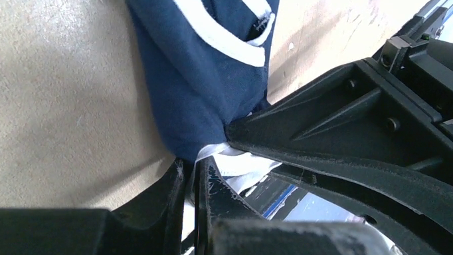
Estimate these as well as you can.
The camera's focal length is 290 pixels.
Question: Sideways distance, fingertips to the navy cloth seen at (207,89)? Reply in plain English.
Answer: It comes to 0.5 cm right.

Question: The navy cloth seen at (207,89) — how far ahead of the fingertips along the approach axis? Reply in plain English.
Answer: That'd be 1.4 cm.

